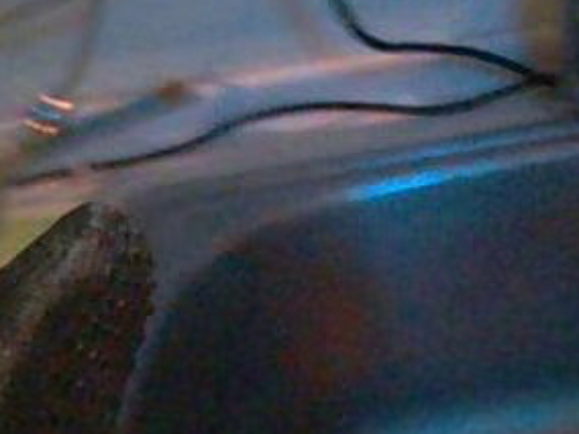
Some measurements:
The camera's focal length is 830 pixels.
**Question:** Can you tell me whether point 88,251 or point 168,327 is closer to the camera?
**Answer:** point 88,251

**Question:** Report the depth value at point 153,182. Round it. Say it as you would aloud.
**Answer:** forty-six centimetres

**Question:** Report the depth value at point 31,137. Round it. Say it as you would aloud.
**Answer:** forty-nine centimetres

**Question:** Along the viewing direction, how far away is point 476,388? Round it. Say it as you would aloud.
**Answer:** forty-five centimetres

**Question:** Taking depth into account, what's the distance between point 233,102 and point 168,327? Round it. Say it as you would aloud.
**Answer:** nineteen centimetres

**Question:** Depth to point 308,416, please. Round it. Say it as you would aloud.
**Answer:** forty-three centimetres

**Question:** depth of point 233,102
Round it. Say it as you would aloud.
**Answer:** forty-nine centimetres

